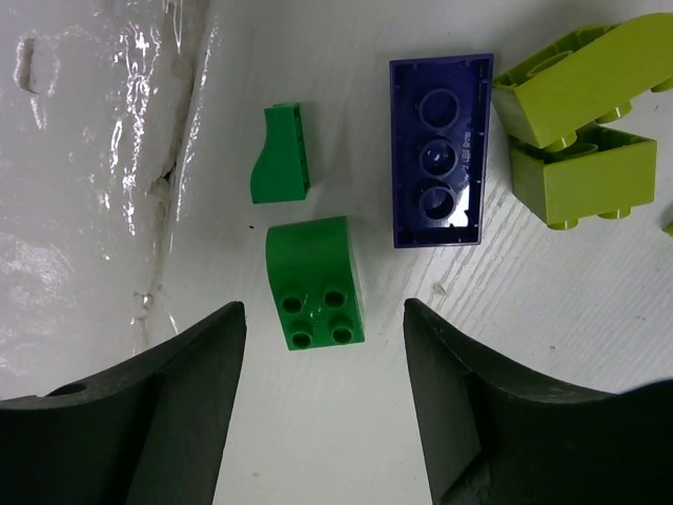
Prompt: Looking at this picture, how long is the purple brick at [440, 95] in centimeters?
Response: 6.2cm.

Prompt: How long is the tiny green lego at [311, 276] in actual size in centimeters?
Response: 4.8cm.

Prompt: For my lab report, what is the width of the purple brick at [440, 95] in centimeters?
Response: 3.1cm.

Prompt: Looking at the picture, what's the actual width of the tiny green lego at [311, 276] in centimeters?
Response: 3.1cm.

Prompt: Checking: how far is the tiny green lego at [311, 276] from my camera right now in centimeters?
Response: 15.2cm.

Prompt: Which is the far one, the small green brick at [580, 81] or the purple brick at [440, 95]?
Response: The purple brick.

